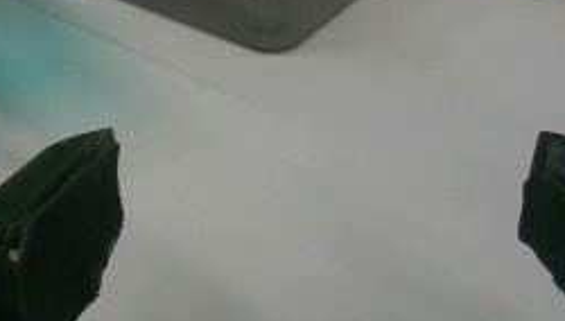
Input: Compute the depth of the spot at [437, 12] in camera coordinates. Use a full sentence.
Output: From the lens, the spot at [437, 12] is about 0.331 metres away.
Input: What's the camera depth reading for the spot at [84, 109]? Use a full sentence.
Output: The distance from the camera to the spot at [84, 109] is 0.249 metres.
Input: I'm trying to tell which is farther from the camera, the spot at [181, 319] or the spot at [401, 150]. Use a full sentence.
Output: When the spot at [181, 319] and the spot at [401, 150] are compared by camera distance, the farther is the spot at [401, 150].
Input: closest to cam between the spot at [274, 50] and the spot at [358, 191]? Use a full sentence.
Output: In the comparison between the spot at [274, 50] and the spot at [358, 191], the closer to the camera is the spot at [358, 191].
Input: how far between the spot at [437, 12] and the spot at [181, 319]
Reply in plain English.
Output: Straight-line distance, the spot at [437, 12] to the spot at [181, 319]: 0.264 metres.
